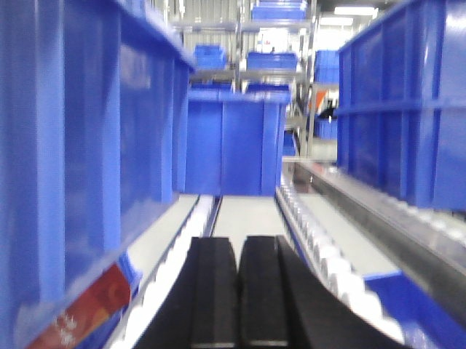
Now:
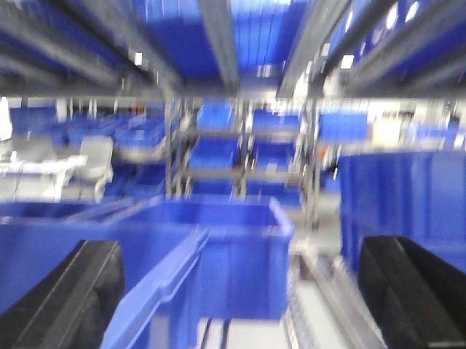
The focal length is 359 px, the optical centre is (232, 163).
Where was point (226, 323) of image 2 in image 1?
[217, 198]
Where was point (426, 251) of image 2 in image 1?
on the gripper
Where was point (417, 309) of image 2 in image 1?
on the gripper
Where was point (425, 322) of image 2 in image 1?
on the gripper
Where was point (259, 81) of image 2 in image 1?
out of view
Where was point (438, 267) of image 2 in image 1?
on the gripper
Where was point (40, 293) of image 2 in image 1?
on the gripper
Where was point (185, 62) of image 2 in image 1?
out of view
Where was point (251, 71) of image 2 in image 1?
out of view
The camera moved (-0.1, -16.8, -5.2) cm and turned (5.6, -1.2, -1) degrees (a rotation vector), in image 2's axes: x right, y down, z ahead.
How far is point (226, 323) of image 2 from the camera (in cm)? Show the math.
Match in image 1: (217, 198)
Lens distortion: small
Without the rotation = (217, 198) rotated by (-5.6, 1.2, 1) degrees = (223, 234)
Shift in y = 234 - 323 = -89 px
Pixels from centre = 234 - 163 = 71 px
Depth = (focal length * move down - pixels from centre * move ahead) / shift = (359 * (-16.8) - 71 * (-5.2)) / (-89) = (-6031.2 - (-369.2)) / (-89) = -5662 / (-89) = 63.6 cm
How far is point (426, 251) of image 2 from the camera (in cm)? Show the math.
Match in image 1: it moves with the camera, so can't triangulate
Estimated depth: about 10.3 cm
